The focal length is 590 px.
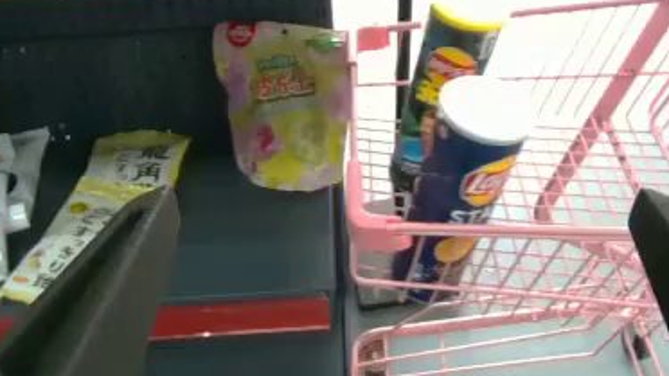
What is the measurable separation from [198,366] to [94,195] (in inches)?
15.69

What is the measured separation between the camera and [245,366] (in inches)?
39.43

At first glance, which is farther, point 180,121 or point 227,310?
point 180,121

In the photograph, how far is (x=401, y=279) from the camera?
51.5cm

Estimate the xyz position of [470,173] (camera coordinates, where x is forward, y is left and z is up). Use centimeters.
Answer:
(41.8, -9.7, 1.0)

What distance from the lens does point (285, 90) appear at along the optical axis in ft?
2.344

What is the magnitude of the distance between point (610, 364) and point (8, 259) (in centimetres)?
107.1

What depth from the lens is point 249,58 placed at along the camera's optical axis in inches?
28.02

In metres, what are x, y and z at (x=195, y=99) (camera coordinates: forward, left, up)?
(0.813, 0.187, 0.118)

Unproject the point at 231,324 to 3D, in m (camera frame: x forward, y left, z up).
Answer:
(0.668, 0.117, -0.157)

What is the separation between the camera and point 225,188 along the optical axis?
0.776m

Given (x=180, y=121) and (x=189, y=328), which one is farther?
(x=180, y=121)

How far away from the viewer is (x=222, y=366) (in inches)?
39.54

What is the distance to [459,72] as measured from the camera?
1.718ft

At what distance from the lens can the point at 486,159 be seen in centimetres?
40.6

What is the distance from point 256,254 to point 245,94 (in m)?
0.195

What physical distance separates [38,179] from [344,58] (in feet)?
1.460

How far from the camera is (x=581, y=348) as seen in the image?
1.164 metres

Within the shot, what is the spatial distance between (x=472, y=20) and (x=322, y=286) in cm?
32.5

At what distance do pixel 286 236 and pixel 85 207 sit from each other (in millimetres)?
251
